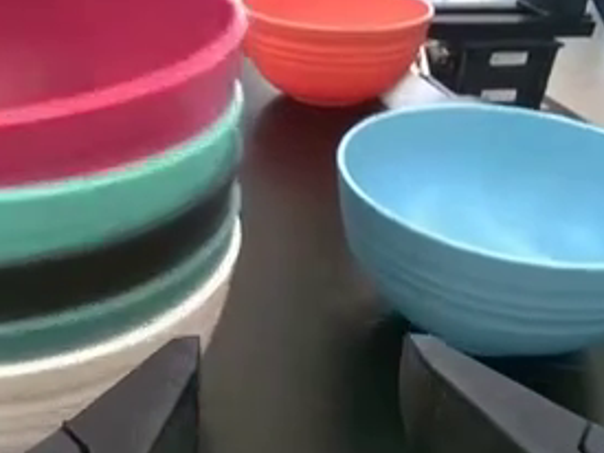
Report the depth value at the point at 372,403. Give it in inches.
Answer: 11.4 inches
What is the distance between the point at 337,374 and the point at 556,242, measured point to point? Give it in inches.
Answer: 5.2 inches
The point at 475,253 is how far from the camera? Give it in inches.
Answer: 9.8 inches
